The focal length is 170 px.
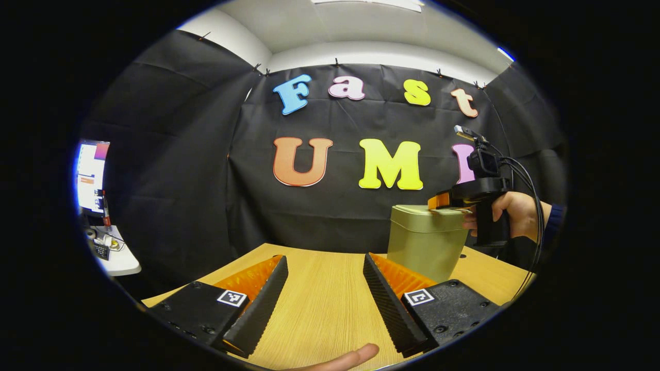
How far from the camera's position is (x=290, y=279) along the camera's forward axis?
396 millimetres

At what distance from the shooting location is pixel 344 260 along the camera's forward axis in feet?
1.809

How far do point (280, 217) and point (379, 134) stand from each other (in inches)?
27.81

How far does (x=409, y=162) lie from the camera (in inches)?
30.30

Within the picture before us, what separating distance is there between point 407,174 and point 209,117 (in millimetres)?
1072

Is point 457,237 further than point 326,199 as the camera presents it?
No

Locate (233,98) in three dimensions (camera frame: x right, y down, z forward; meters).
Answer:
(-0.560, -0.618, 0.715)

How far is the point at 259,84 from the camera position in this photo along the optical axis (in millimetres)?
837

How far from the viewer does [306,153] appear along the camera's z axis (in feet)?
2.624

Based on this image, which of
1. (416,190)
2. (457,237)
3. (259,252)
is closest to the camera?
(457,237)

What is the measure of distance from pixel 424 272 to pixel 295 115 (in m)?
0.956

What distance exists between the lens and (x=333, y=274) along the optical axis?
1.467 ft

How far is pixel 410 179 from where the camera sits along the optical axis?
75.7cm

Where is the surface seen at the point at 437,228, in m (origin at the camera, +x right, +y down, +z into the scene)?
(0.226, 0.091, 0.276)

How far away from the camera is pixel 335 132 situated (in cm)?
81.6

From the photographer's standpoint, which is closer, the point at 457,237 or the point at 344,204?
the point at 457,237

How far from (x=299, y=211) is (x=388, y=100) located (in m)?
0.884
